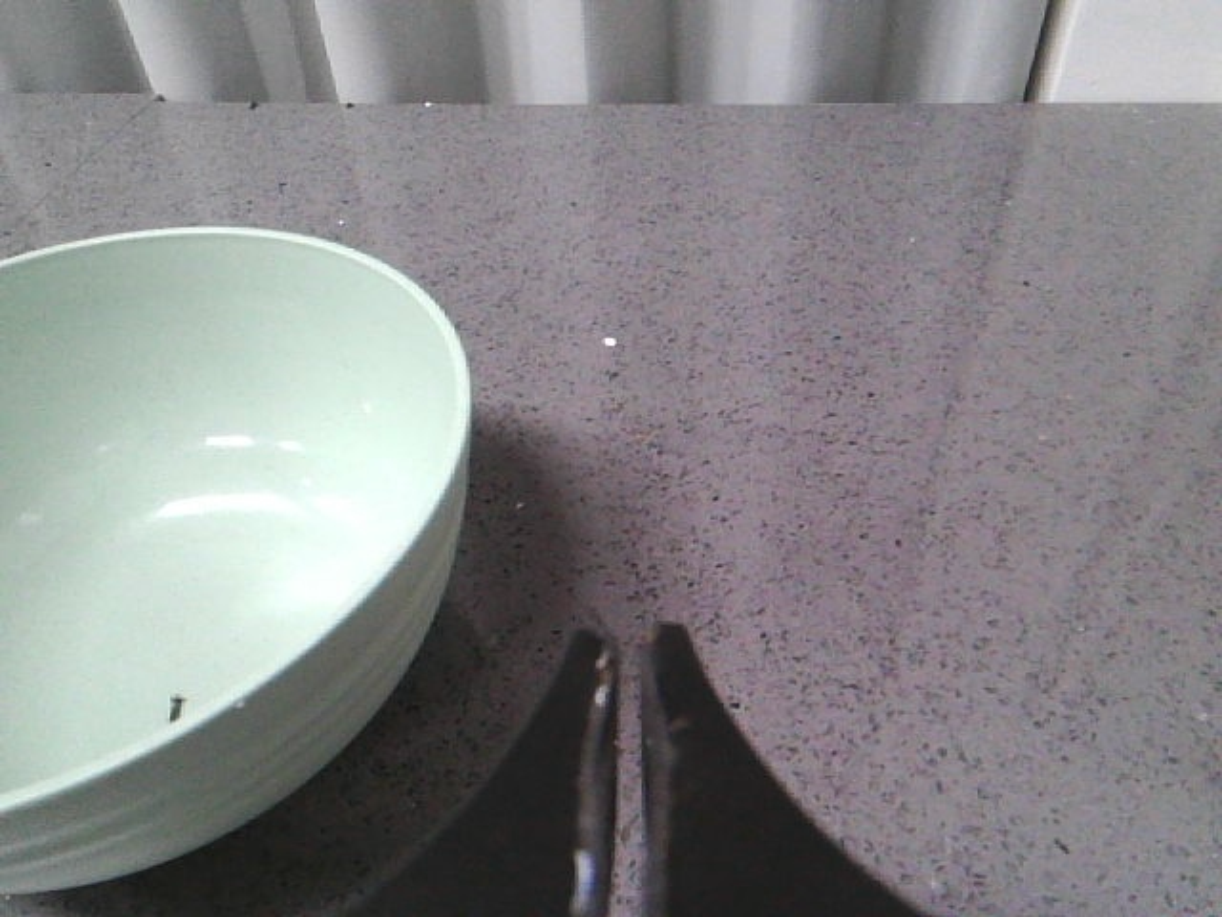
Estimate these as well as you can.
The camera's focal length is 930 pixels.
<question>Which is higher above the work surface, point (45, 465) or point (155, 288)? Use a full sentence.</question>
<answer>Of point (45, 465) and point (155, 288), point (155, 288) is higher.</answer>
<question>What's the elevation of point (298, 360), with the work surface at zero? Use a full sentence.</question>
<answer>Relative to the work surface, the height of point (298, 360) is 57mm.</answer>
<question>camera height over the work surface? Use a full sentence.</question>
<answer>The lens's height over the work surface is 241mm.</answer>
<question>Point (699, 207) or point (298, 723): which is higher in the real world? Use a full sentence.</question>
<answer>Of point (699, 207) and point (298, 723), point (298, 723) is higher.</answer>
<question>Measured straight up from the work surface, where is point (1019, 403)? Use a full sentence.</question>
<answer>Measured up from the work surface, point (1019, 403) is at 0mm.</answer>
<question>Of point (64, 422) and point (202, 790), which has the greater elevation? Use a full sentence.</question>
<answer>The one that's higher is point (202, 790).</answer>
